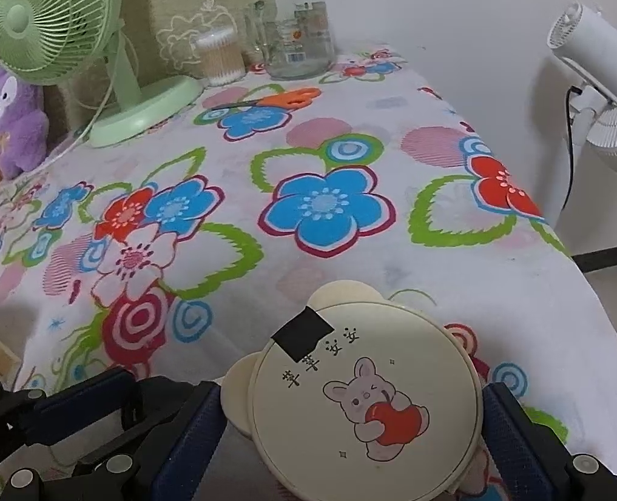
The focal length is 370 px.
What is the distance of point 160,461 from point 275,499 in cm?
6.2

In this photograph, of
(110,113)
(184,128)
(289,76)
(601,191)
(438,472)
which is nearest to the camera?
(438,472)

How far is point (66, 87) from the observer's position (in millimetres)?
503

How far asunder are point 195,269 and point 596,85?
0.573 m

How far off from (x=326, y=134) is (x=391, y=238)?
135 mm

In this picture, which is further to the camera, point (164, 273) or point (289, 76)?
point (289, 76)

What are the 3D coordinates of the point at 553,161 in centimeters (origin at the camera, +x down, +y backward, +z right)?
(-20.7, -66.0, 51.5)

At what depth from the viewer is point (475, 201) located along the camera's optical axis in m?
0.205

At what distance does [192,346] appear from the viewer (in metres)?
0.170

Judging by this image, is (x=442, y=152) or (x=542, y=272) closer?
(x=542, y=272)

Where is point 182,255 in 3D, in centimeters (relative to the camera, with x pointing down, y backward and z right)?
(0.2, -22.1, -7.8)

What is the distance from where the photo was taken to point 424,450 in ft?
0.301

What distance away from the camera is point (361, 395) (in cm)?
10.6

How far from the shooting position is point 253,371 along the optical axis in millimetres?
114

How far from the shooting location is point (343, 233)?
8.08 inches

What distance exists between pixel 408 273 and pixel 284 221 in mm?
83

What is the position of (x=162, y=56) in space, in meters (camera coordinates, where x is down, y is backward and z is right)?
(-0.312, -0.506, -0.238)

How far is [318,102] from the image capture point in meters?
0.349

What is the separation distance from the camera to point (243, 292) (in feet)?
0.619

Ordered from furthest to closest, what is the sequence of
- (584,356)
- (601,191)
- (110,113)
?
(601,191) → (110,113) → (584,356)

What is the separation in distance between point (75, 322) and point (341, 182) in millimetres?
194

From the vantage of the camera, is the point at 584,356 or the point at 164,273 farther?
the point at 164,273

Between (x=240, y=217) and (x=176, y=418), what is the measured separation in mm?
159
